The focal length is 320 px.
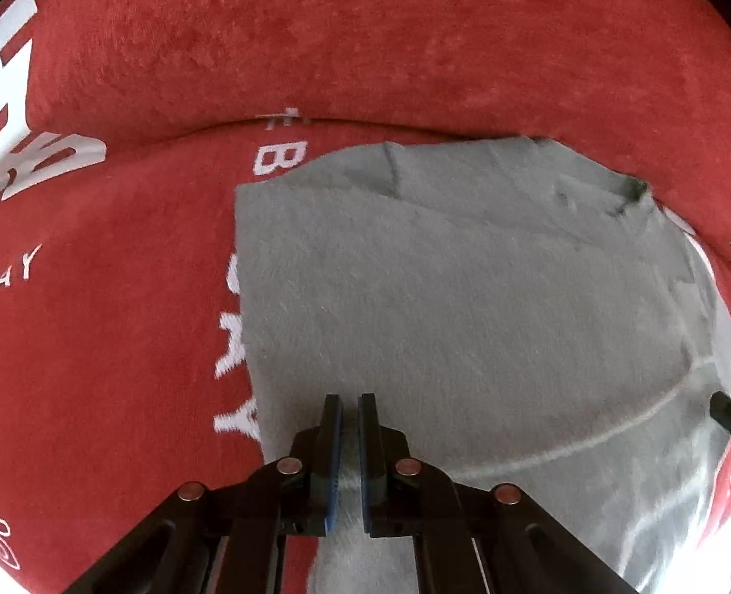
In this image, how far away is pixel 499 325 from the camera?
6.71 inches

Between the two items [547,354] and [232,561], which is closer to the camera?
[232,561]

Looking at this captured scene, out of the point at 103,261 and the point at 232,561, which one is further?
the point at 103,261

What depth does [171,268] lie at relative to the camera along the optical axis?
0.592 feet

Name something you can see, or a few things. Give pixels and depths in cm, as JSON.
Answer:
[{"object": "grey garment", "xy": [478, 290], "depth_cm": 17.8}]

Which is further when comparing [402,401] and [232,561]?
[402,401]

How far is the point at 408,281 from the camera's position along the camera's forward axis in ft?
0.579

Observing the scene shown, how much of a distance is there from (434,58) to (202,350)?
20.8 cm

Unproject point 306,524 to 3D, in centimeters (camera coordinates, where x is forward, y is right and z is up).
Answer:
(6.4, -1.4, -5.6)

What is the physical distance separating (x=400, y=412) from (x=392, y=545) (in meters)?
0.073

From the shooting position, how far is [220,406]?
0.157 meters

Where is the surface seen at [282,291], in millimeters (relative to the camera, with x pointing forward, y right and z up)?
(175, -46, 3)

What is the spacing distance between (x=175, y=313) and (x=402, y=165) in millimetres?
180

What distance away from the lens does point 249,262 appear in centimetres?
18.1

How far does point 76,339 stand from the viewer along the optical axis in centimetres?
15.5

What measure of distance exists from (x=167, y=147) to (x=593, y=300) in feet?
1.183

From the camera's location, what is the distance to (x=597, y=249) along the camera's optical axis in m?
0.223

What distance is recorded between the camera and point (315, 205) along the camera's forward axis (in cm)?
19.4
